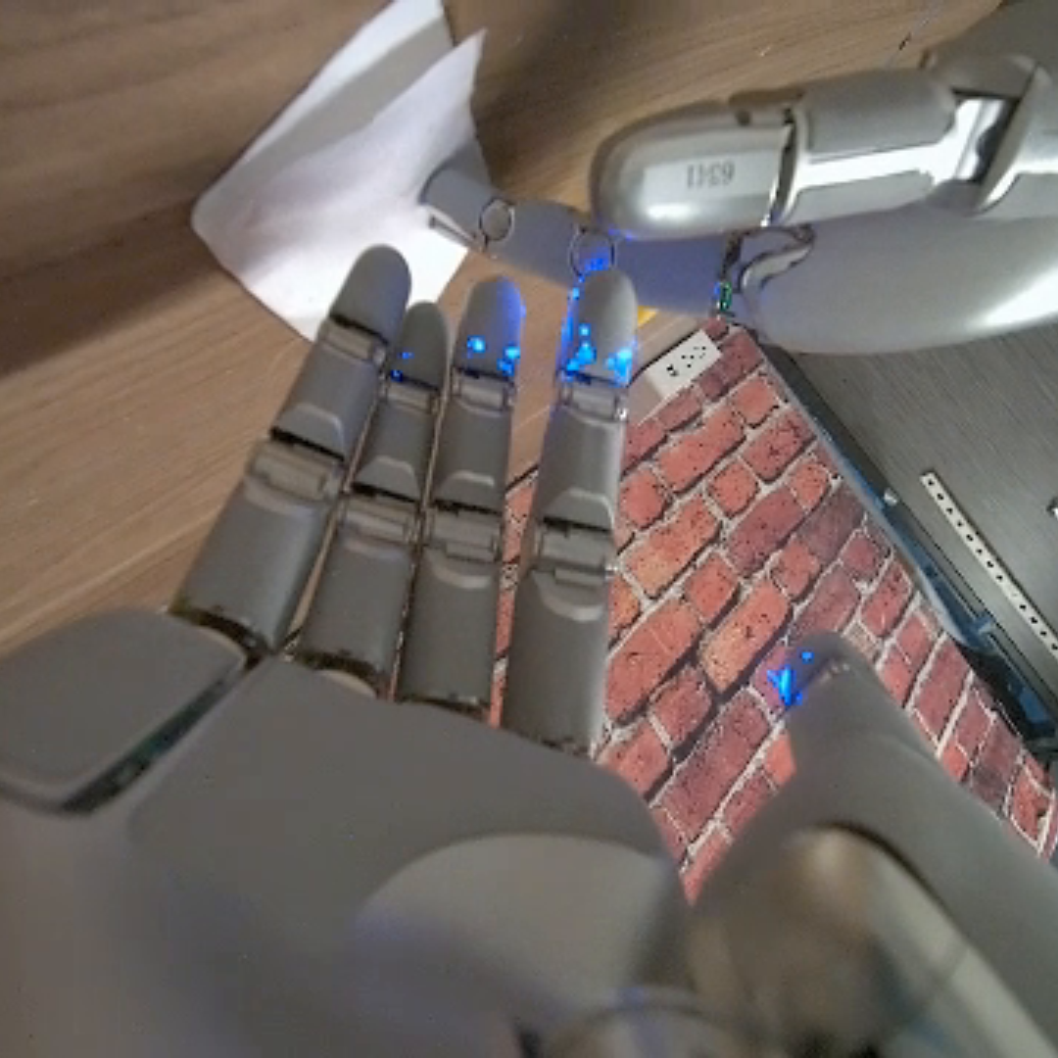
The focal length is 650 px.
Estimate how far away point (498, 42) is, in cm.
16.8
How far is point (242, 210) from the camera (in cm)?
15.3
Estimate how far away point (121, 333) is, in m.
0.158
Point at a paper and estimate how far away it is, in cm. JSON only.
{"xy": [310, 201], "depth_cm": 16.5}
